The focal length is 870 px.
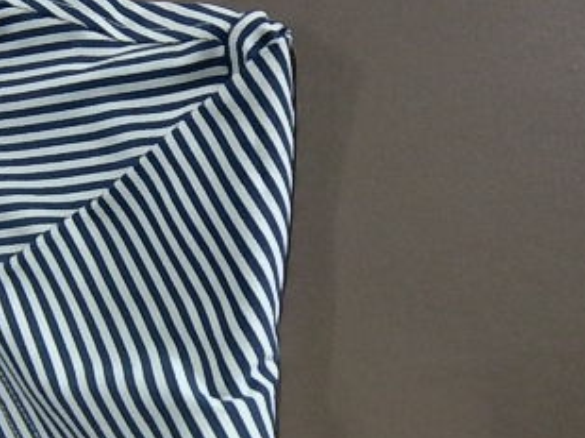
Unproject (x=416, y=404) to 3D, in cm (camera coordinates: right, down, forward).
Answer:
(3.7, 5.6, 26.1)

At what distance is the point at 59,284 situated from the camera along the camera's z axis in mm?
306

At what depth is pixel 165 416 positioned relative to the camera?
266 millimetres

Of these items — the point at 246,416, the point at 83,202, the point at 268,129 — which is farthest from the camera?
the point at 83,202

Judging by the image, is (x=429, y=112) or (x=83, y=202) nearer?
(x=429, y=112)

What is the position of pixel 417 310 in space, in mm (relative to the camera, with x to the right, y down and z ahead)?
(39, 28, 268)

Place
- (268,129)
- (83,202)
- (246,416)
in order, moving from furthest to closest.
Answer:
(83,202) → (268,129) → (246,416)

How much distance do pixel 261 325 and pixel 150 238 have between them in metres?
0.054

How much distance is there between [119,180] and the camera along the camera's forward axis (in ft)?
1.003

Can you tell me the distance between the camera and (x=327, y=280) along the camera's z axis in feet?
0.919

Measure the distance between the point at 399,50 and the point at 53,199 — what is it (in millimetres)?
134

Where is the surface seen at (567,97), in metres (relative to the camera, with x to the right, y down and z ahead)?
(0.083, -0.037, 0.266)

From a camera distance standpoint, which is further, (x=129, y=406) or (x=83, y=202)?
(x=83, y=202)

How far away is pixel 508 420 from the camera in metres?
0.251

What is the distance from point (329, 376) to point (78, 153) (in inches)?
4.90

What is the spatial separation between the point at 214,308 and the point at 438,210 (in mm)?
78

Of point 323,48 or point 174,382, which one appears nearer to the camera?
point 174,382

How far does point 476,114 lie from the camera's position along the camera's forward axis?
274 mm

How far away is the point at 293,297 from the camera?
28.3cm

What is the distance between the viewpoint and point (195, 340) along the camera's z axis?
28.2 cm

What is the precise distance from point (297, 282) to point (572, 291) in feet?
0.280

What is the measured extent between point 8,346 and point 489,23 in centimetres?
19.4

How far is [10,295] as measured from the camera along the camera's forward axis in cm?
30.8
